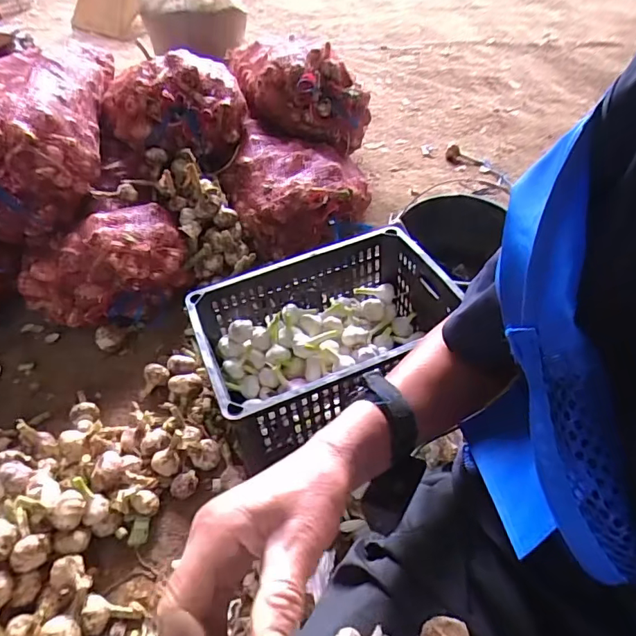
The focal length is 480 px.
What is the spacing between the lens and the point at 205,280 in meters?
1.15

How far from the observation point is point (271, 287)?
94.1 cm

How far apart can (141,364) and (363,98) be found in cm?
96.7

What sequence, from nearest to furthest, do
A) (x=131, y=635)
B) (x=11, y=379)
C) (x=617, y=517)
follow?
1. (x=617, y=517)
2. (x=131, y=635)
3. (x=11, y=379)

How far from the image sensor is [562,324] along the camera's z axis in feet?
0.81

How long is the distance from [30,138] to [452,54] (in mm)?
1978

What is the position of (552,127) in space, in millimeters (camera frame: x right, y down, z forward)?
(853, -691, 1739)

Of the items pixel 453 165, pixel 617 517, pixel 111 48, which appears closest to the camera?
pixel 617 517

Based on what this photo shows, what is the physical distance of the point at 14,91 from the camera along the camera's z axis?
965 mm

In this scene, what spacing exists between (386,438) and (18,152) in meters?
0.94

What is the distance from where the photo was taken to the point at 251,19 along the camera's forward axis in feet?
7.23

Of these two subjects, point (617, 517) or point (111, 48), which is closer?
point (617, 517)

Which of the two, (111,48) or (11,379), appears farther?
(111,48)

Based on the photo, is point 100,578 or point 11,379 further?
point 11,379

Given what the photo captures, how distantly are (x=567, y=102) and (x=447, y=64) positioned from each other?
568 mm

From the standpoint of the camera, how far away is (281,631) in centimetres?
22.9

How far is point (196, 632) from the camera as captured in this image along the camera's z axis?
9.45 inches

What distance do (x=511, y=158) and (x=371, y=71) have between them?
2.643ft

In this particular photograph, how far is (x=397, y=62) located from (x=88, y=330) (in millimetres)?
1808

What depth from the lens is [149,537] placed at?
80.1 centimetres

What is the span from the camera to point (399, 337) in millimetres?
996

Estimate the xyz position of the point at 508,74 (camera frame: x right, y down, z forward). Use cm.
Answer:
(80.9, -103.5, 203.4)

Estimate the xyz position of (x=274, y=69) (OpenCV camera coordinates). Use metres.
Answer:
(-0.117, -0.663, 1.277)
